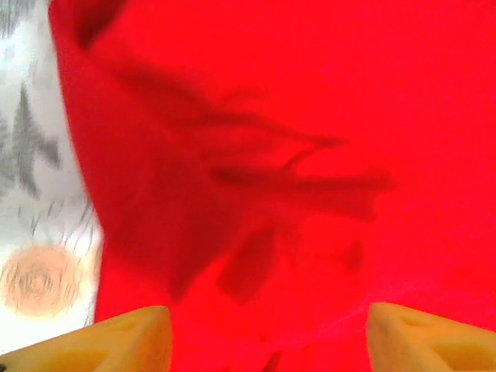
To face the red cloth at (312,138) head-on, the hand should translate 2.8 cm right and 0.1 cm up.
Moving straight along its axis, the tool tip reaches the level of the red cloth after 14.2 cm.
